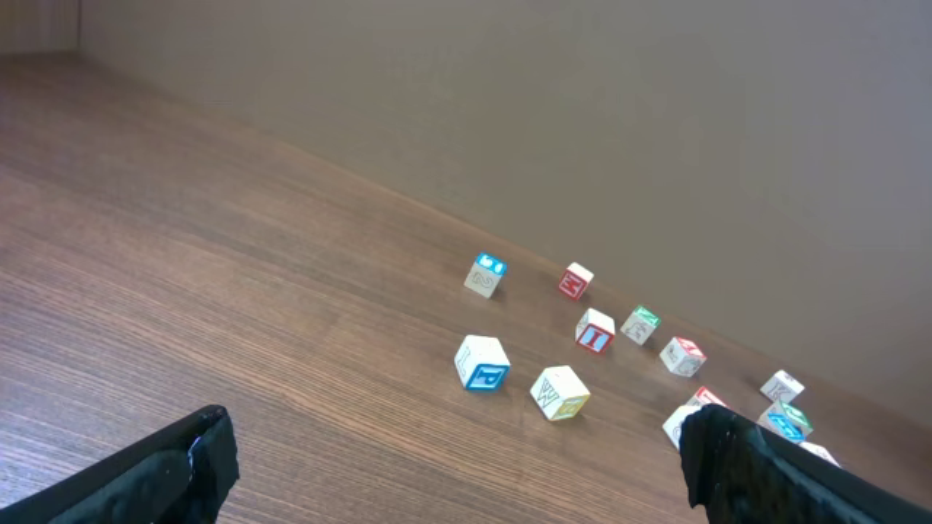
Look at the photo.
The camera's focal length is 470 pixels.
**How wide is the cube at <558, 390>, so I know how far to open the claw?**
3.9 centimetres.

